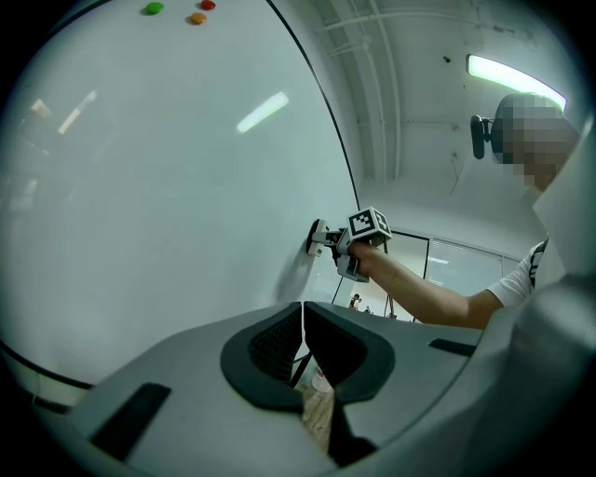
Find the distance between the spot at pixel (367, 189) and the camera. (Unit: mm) 2277 mm
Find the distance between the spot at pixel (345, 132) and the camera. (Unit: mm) 1372 mm
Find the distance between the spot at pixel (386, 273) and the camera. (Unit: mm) 263 mm
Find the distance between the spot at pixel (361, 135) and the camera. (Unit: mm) 1781 mm
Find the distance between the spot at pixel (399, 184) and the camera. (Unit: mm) 2019 mm
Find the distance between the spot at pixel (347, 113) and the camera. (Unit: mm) 1338 mm
